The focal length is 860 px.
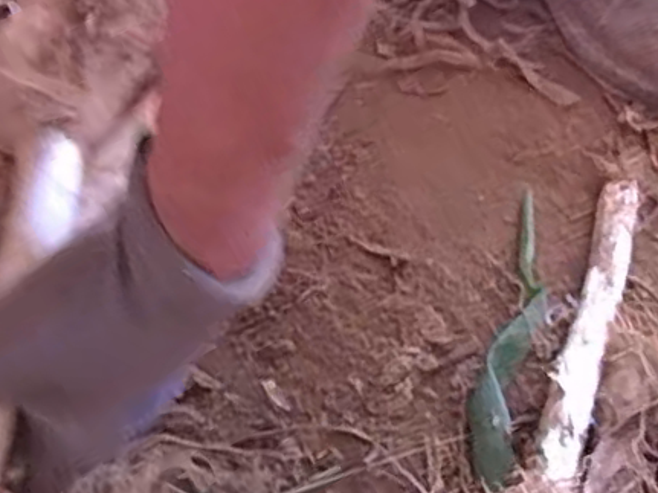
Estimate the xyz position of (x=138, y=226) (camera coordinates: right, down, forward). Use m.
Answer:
(-0.058, -0.006, 0.260)

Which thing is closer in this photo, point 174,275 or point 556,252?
point 174,275

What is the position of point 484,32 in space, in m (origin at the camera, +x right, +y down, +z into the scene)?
(0.102, -0.141, 0.564)

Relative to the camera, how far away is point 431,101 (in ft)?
1.786

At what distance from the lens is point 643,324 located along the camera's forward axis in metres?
0.426

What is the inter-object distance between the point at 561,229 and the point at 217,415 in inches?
8.59

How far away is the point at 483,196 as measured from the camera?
502 mm

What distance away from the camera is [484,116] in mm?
539

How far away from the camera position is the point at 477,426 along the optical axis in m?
0.408

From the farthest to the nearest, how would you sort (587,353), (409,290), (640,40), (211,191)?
(640,40) → (409,290) → (587,353) → (211,191)

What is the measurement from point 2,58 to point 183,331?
0.607 feet

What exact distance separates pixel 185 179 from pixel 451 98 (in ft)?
1.088

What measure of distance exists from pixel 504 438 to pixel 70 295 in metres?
0.219

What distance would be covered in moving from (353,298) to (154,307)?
0.698 feet

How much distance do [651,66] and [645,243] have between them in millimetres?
123

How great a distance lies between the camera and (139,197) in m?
0.260

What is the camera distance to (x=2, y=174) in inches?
12.87

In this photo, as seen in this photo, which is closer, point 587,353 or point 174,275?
point 174,275

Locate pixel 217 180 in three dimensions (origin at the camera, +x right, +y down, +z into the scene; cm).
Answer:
(-3.2, -1.9, 24.7)

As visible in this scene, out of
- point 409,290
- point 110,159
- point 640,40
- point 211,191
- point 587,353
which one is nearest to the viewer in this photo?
point 211,191

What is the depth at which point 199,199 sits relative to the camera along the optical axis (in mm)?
249

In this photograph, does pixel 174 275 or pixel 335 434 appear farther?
pixel 335 434

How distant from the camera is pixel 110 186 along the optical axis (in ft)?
1.109
